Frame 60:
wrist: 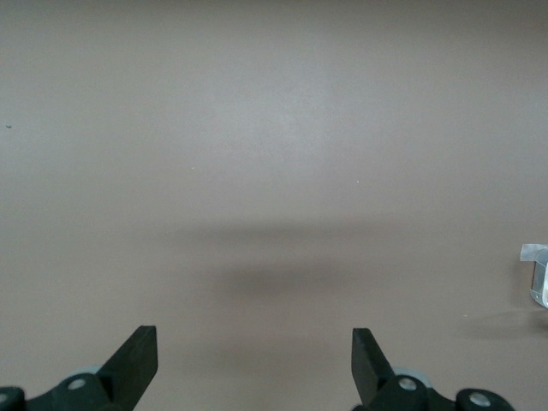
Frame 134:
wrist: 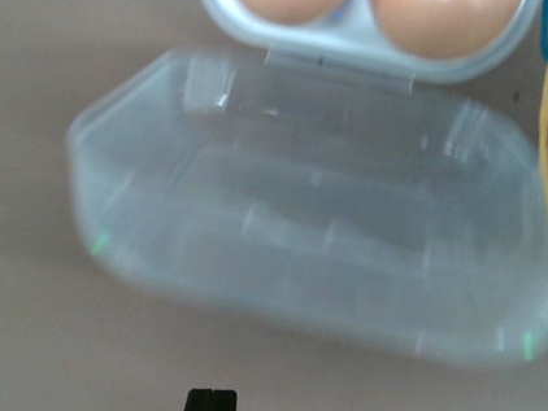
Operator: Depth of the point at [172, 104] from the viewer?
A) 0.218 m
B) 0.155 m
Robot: A) 0.218 m
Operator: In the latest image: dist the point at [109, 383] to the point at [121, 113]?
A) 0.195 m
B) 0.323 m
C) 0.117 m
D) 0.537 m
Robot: A) 0.195 m
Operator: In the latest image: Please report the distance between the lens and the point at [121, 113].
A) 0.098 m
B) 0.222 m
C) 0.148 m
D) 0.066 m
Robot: B) 0.222 m
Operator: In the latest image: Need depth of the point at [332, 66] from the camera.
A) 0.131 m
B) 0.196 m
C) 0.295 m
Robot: B) 0.196 m
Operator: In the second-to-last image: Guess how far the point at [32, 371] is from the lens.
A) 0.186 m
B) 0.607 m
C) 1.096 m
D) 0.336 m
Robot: B) 0.607 m
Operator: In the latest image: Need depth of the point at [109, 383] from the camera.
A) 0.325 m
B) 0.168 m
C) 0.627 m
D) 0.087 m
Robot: A) 0.325 m
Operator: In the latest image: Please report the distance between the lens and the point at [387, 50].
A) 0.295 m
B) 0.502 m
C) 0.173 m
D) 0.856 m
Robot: C) 0.173 m
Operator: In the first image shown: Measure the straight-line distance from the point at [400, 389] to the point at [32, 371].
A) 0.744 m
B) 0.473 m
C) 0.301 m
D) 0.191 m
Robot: A) 0.744 m
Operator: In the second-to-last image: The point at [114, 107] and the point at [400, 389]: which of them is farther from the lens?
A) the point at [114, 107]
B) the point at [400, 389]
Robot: A) the point at [114, 107]
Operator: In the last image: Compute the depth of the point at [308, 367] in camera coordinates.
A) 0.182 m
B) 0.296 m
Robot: B) 0.296 m
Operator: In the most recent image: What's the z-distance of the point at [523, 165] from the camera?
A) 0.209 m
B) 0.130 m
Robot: A) 0.209 m
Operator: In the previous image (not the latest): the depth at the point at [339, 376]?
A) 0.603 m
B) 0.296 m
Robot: A) 0.603 m
